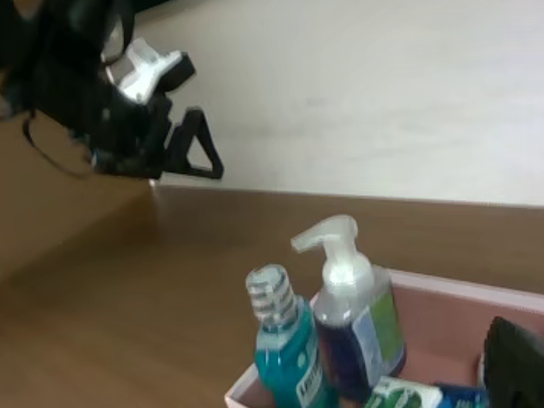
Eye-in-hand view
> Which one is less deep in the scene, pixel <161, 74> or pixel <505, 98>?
pixel <161, 74>
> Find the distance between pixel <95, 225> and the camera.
roughly 105.3 cm
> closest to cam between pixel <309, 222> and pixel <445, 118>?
pixel <445, 118>
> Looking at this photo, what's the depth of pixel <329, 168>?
roughly 86.4 cm
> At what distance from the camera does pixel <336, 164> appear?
roughly 85.0 cm
